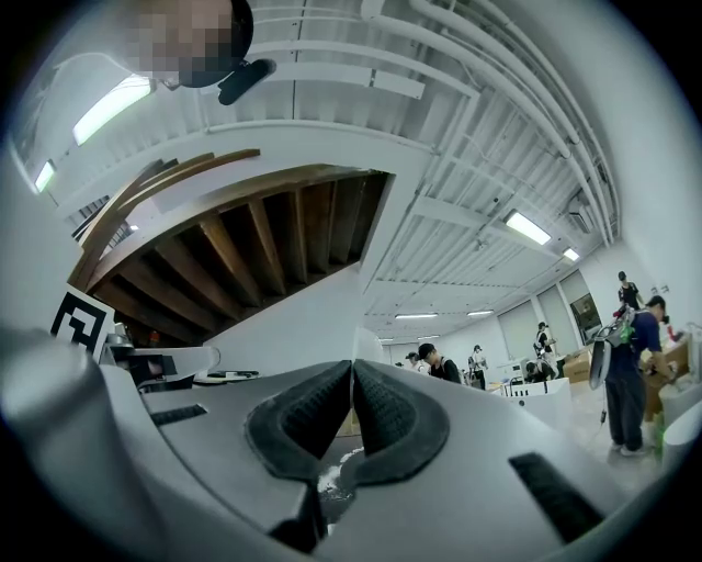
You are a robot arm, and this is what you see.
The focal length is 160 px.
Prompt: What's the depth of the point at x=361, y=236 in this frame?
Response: Roughly 1936 mm.

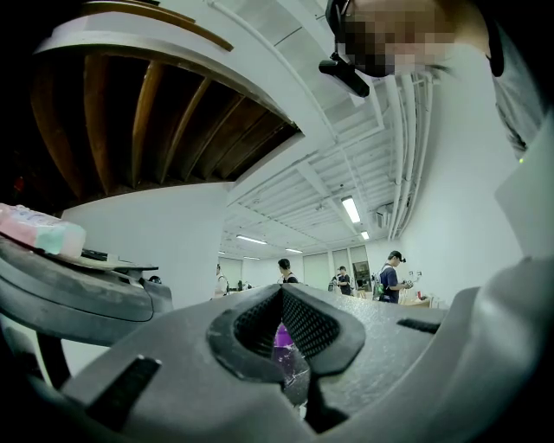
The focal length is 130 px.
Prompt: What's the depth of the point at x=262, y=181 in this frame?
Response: Roughly 1808 mm.

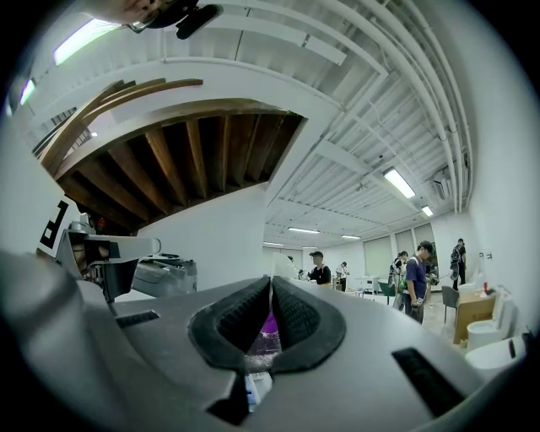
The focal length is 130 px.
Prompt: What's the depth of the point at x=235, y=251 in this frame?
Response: Roughly 1767 mm.

